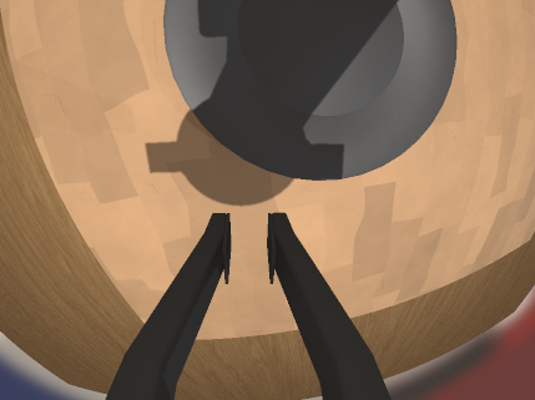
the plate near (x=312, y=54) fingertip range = 5.3 inches
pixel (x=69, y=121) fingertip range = 7.4 inches
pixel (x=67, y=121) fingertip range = 7.5 inches
